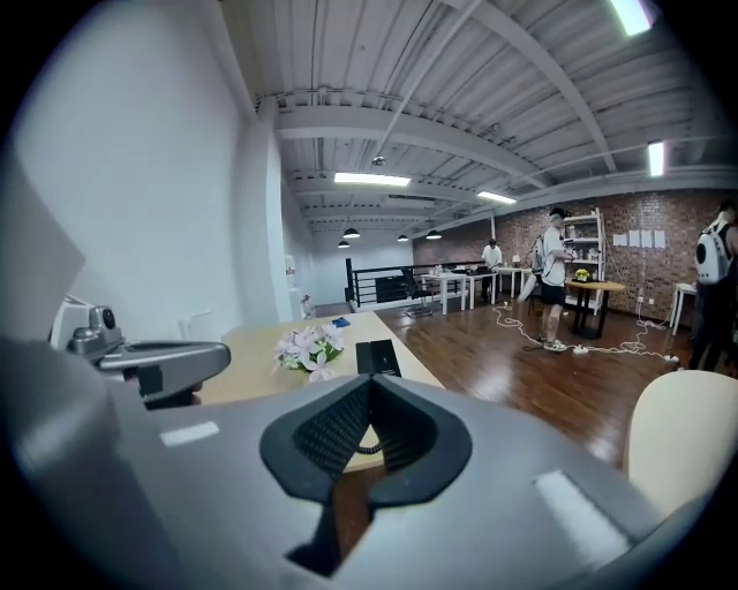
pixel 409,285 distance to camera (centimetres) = 329.0
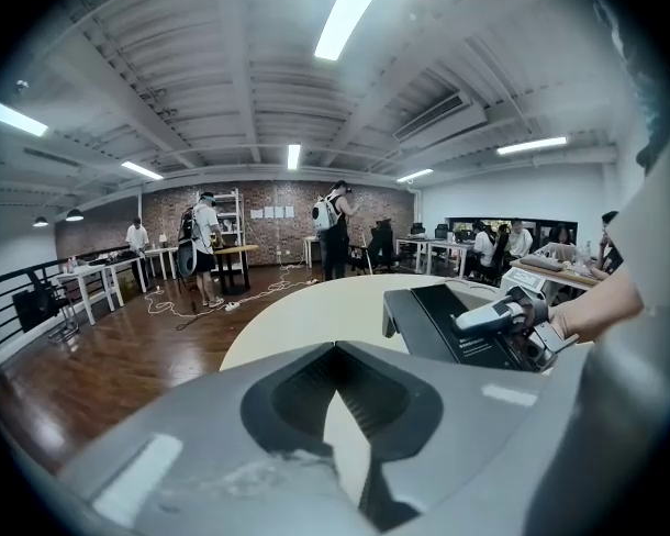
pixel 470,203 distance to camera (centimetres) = 354.6
